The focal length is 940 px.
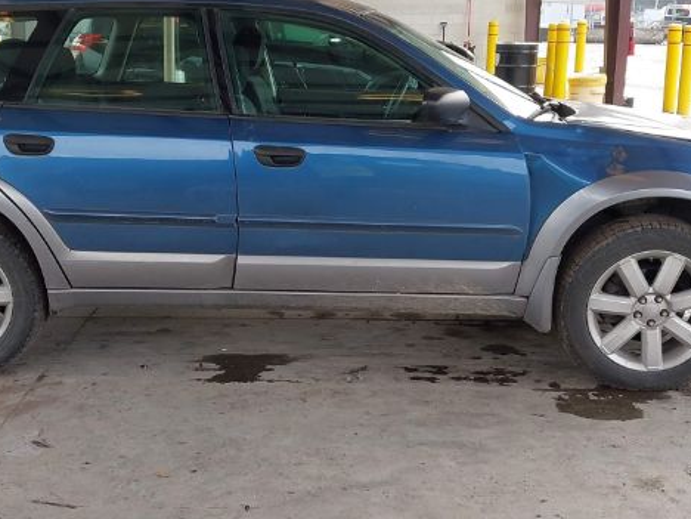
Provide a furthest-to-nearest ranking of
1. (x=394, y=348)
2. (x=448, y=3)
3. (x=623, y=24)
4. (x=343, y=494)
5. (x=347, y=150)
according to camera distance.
(x=448, y=3), (x=623, y=24), (x=394, y=348), (x=347, y=150), (x=343, y=494)

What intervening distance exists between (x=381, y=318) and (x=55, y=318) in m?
1.73

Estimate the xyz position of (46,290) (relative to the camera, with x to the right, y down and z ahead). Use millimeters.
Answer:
(-1298, 135, 4017)

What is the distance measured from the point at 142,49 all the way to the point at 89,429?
1585 mm

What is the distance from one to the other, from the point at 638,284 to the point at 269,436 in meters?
1.62

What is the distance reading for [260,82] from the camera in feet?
12.8

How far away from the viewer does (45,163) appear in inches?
150

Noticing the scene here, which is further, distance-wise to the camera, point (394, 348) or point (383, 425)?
point (394, 348)

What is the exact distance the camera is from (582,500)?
10.3 ft

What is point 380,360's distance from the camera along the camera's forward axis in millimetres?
4381

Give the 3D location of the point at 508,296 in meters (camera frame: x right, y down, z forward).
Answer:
(0.68, 0.15, 3.99)

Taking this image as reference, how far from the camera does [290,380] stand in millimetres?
4109

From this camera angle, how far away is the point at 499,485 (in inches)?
127

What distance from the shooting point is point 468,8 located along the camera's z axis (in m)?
18.1

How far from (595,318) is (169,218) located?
71.5 inches

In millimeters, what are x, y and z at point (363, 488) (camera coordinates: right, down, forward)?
(59, 765, 3174)

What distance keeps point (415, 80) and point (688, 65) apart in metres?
10.1

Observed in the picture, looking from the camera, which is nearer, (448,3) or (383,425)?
(383,425)

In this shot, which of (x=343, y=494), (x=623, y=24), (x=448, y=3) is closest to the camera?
(x=343, y=494)

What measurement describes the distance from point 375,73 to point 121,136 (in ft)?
3.55

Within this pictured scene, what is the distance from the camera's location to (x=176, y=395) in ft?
12.9

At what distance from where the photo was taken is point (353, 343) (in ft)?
15.1

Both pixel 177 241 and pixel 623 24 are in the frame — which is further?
pixel 623 24
